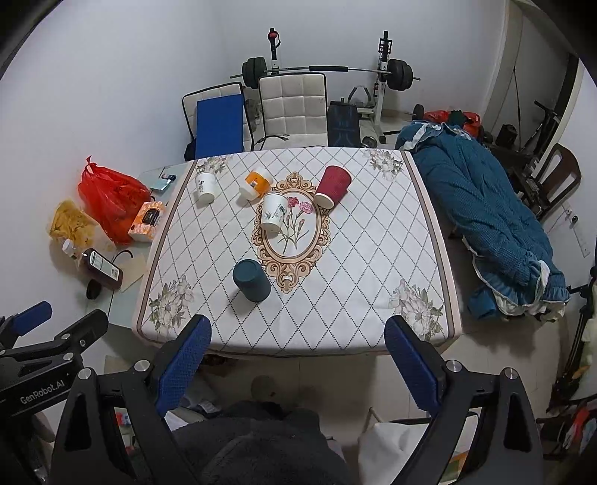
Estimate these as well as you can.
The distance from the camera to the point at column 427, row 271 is 54 centimeters.
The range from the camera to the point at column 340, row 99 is 204 centimeters.
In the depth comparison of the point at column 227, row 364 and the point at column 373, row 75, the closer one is the point at column 227, row 364.
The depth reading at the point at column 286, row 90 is 112 centimeters.
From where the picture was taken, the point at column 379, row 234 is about 61 centimeters away.
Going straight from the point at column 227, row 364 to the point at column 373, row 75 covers 277 centimeters.
